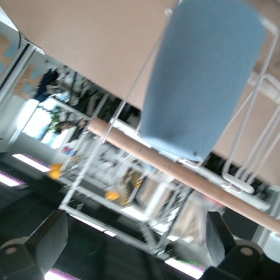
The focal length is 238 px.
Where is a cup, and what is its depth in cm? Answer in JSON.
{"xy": [204, 78], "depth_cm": 15.1}
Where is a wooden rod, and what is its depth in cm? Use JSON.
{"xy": [198, 179], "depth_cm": 23.0}
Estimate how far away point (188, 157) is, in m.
0.163
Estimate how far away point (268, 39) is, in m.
0.250
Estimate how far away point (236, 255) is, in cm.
10.2
